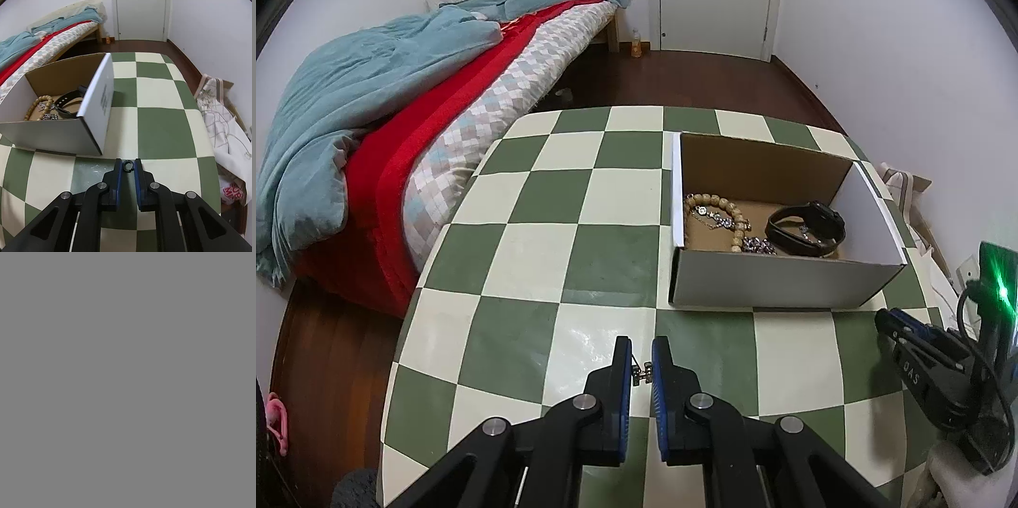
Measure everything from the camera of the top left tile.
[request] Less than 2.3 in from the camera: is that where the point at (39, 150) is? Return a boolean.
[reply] false
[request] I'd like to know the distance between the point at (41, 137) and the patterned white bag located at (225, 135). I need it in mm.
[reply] It comes to 628 mm.
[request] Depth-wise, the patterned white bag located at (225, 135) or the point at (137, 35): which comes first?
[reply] The patterned white bag located at (225, 135) is nearer the lens.
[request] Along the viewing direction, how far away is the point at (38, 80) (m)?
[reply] Around 0.172 m.
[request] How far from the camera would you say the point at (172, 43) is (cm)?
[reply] I'd estimate 153.4 cm.
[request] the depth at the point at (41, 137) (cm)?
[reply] Roughly 10.6 cm.
